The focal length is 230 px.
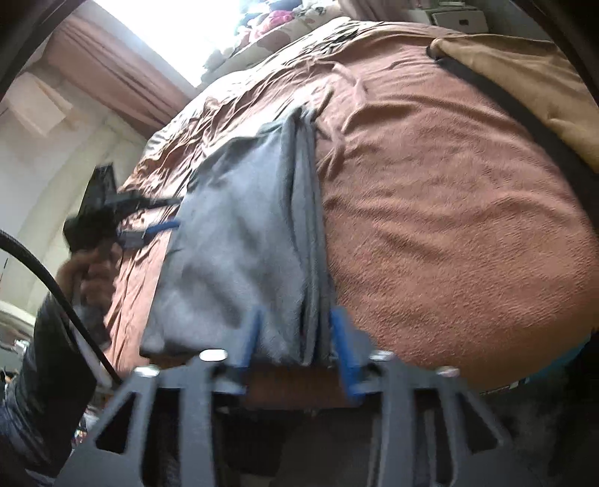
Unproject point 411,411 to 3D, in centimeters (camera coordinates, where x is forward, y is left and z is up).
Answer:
(5.0, -3.2, -4.6)

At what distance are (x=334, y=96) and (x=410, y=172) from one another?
0.256m

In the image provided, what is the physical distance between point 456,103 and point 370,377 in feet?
0.959

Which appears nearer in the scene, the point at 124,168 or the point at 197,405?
the point at 197,405

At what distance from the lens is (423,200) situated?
17.4 cm

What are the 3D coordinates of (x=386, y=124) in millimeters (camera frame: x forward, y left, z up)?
(234, -101, 145)

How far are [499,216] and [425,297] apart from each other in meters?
0.089

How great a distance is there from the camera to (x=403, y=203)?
18.3 cm

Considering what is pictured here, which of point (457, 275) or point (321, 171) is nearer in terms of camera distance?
point (457, 275)

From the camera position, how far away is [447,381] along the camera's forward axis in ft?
0.198

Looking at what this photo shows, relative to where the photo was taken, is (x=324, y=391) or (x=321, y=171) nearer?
(x=324, y=391)

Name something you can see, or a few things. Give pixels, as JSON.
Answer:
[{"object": "garment", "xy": [239, 239]}, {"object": "bright window", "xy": [168, 29]}]

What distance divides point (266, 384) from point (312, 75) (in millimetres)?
627

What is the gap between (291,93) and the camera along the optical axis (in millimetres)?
482

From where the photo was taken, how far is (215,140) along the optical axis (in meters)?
0.603

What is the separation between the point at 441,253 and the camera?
0.146 m

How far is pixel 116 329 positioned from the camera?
16.53 inches

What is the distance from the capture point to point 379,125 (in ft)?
0.788
